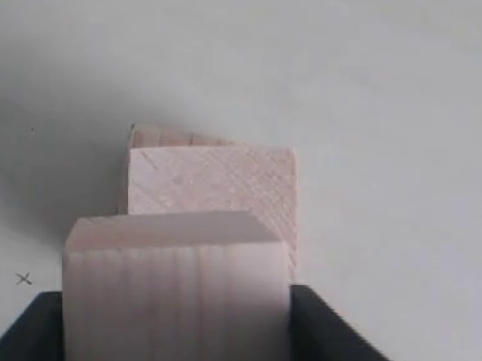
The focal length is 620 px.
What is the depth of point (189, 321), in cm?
10.5
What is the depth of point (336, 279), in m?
0.360
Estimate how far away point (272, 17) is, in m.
0.374
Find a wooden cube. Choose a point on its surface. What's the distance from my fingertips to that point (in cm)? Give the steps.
Where the fingertips would meet: at (172, 339), depth ≈ 12.0 cm
Wooden cube: at (175, 300), depth ≈ 10.7 cm
Forward = object depth − fingertip depth = 10.7 − 12.0 = -1.3 cm
Right of the fingertips ≈ 0.0 cm
Down from the fingertips ≈ -1.0 cm
Total distance = √(forward² + right² + down²) = √((-1.3)² + 0.0² + (-1.0)²) = 1.6 cm
